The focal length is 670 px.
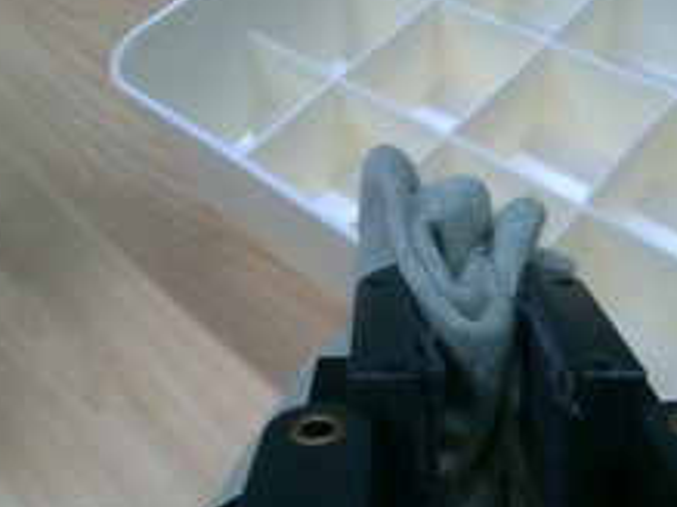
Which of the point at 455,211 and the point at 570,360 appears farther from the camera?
the point at 455,211

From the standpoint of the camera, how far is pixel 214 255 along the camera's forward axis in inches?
11.76

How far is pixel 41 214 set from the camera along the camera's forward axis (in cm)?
33.5

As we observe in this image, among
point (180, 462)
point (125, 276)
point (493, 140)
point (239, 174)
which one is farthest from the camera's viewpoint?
point (125, 276)

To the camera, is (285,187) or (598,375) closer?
(598,375)

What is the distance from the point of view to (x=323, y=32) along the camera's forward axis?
333mm

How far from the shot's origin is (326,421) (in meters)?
0.070

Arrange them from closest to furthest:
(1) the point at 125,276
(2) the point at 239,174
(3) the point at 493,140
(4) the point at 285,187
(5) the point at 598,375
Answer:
1. (5) the point at 598,375
2. (4) the point at 285,187
3. (2) the point at 239,174
4. (3) the point at 493,140
5. (1) the point at 125,276

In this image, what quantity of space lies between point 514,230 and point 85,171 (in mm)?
291

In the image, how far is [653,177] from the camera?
26.1 cm

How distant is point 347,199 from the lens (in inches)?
11.83

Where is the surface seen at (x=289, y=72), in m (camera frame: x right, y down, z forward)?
(-0.021, -0.079, 0.300)

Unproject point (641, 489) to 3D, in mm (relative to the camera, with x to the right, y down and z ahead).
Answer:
(31, 25, 66)

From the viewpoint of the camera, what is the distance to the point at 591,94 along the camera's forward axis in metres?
0.264

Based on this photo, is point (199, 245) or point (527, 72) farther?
point (199, 245)

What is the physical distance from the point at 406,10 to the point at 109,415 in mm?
218

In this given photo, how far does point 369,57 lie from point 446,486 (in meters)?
0.222

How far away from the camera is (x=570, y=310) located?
0.085m

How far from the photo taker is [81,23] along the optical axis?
1.392 feet

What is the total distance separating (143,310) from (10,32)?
0.802 feet

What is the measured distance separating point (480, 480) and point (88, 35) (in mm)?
396

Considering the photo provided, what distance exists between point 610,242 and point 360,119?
0.118 m

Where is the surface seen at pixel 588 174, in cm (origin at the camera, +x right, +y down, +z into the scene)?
(10.7, -3.4, 27.9)
